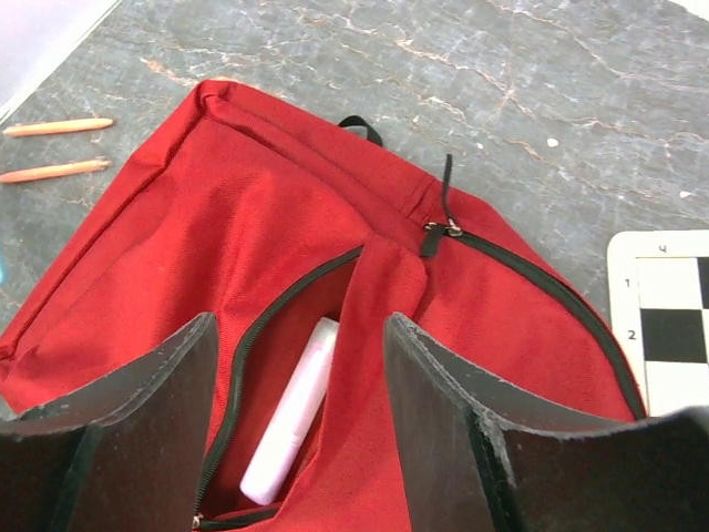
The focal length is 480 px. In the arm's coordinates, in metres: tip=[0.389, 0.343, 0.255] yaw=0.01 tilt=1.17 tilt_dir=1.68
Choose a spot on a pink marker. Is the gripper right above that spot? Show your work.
Pink marker: at (296, 410)
Where the gripper would land: (356, 357)
Gap right in the image ≈ -0.041 m
Gap up in the image ≈ -0.030 m
Image right, in the arm's axes = (cos(yaw), sin(yaw)) = (cos(0.01), sin(0.01)) = (1.000, 0.010)
Image up, in the arm's axes = (-sin(yaw), cos(yaw)) = (-0.010, 1.000)
Move = gap right * image right + gap up * image up = -0.041 * (1.000, 0.010) + (-0.030) * (-0.010, 1.000) = (-0.041, -0.030) m
Goal = tip + move = (0.389, 0.343) + (-0.041, -0.030) = (0.348, 0.313) m
Length of the move = sqrt((-0.041)^2 + (-0.030)^2) = 0.051 m
Lined up (within 0.02 m)? 0.051 >= 0.02, so no
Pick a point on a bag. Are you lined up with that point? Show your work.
Bag: at (264, 222)
Where the gripper would land: (356, 357)
Gap right in the image ≈ -0.051 m
Gap up in the image ≈ 0.079 m
Image right, in the arm's axes = (cos(yaw), sin(yaw)) = (cos(0.01), sin(0.01)) = (1.000, 0.010)
Image up, in the arm's axes = (-sin(yaw), cos(yaw)) = (-0.010, 1.000)
Move = gap right * image right + gap up * image up = -0.051 * (1.000, 0.010) + 0.079 * (-0.010, 1.000) = (-0.052, 0.078) m
Goal = tip + move = (0.389, 0.343) + (-0.052, 0.078) = (0.337, 0.421) m
Length of the move = sqrt((-0.052)^2 + 0.078^2) = 0.094 m
Lined up (within 0.02 m)? 0.094 >= 0.02, so no
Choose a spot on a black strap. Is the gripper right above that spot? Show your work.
Black strap: at (355, 119)
Where the gripper would land: (356, 357)
Gap right in the image ≈ -0.007 m
Gap up in the image ≈ 0.204 m
Image right, in the arm's axes = (cos(yaw), sin(yaw)) = (cos(0.01), sin(0.01)) = (1.000, 0.010)
Image up, in the arm's axes = (-sin(yaw), cos(yaw)) = (-0.010, 1.000)
Move = gap right * image right + gap up * image up = -0.007 * (1.000, 0.010) + 0.204 * (-0.010, 1.000) = (-0.009, 0.204) m
Goal = tip + move = (0.389, 0.343) + (-0.009, 0.204) = (0.380, 0.547) m
Length of the move = sqrt((-0.009)^2 + 0.204^2) = 0.204 m
Lined up (within 0.02 m)? 0.204 >= 0.02, so no
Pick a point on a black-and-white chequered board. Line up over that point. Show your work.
Black-and-white chequered board: at (690, 277)
Where the gripper would land: (356, 357)
Gap right in the image ≈ 0.223 m
Gap up in the image ≈ 0.059 m
Image right, in the arm's axes = (cos(yaw), sin(yaw)) = (cos(0.01), sin(0.01)) = (1.000, 0.010)
Image up, in the arm's axes = (-sin(yaw), cos(yaw)) = (-0.010, 1.000)
Move = gap right * image right + gap up * image up = 0.223 * (1.000, 0.010) + 0.059 * (-0.010, 1.000) = (0.222, 0.061) m
Goal = tip + move = (0.389, 0.343) + (0.222, 0.061) = (0.611, 0.404) m
Length of the move = sqrt(0.222^2 + 0.061^2) = 0.230 m
Lined up before the move (within 0.02 m)? 0.230 >= 0.02, so no
